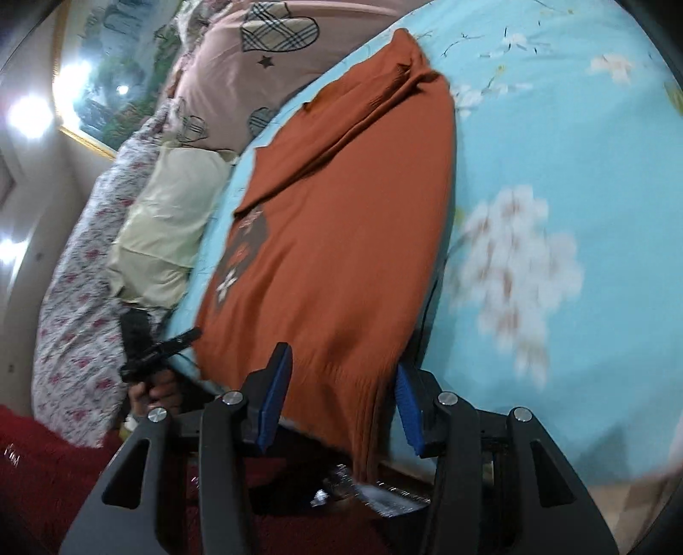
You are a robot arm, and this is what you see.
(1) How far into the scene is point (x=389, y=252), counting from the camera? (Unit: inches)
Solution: Roughly 5.5 inches.
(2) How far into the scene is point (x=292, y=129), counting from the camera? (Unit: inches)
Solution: Roughly 19.3 inches.
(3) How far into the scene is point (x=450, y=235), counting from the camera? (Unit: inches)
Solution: Roughly 4.8 inches.
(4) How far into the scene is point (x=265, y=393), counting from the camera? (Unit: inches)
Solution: Roughly 3.2 inches.
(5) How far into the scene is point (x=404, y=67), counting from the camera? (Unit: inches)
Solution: Roughly 9.0 inches.
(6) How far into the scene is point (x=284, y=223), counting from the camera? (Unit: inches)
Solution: Roughly 13.0 inches.
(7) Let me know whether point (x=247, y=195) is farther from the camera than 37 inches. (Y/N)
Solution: N.
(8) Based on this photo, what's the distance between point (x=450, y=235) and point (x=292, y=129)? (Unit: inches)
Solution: Roughly 19.8 inches.
